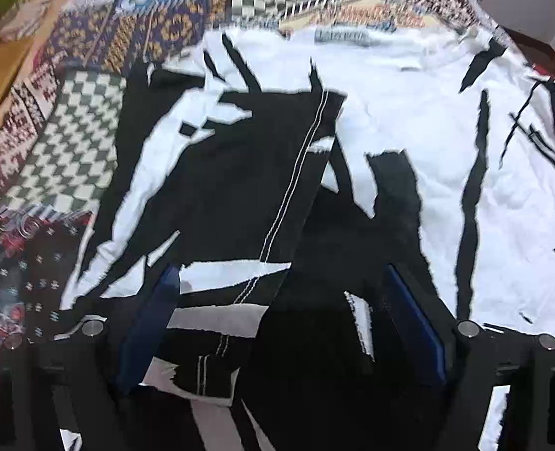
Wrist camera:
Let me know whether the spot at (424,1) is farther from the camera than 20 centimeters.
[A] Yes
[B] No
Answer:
[A] Yes
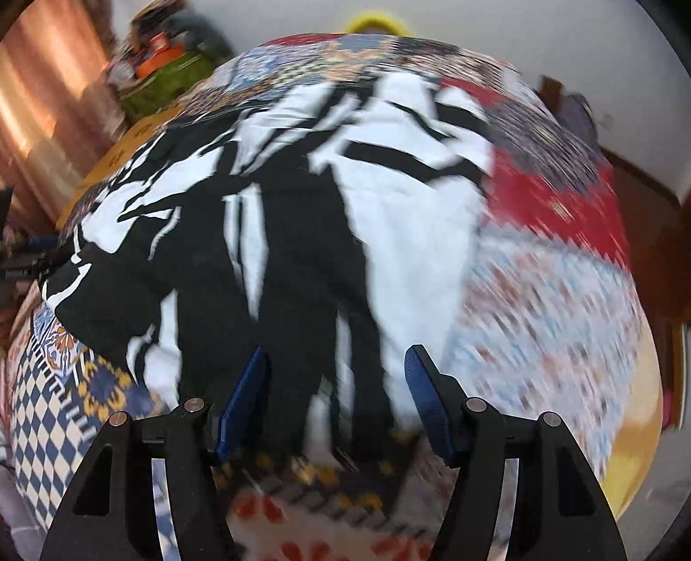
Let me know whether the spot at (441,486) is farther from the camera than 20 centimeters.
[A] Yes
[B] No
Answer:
[B] No
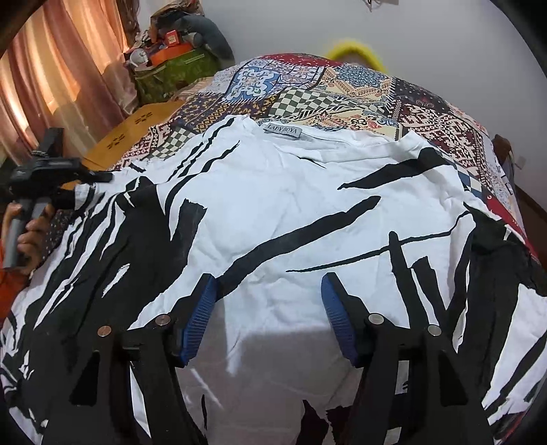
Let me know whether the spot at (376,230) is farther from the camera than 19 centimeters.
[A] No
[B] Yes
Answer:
[A] No
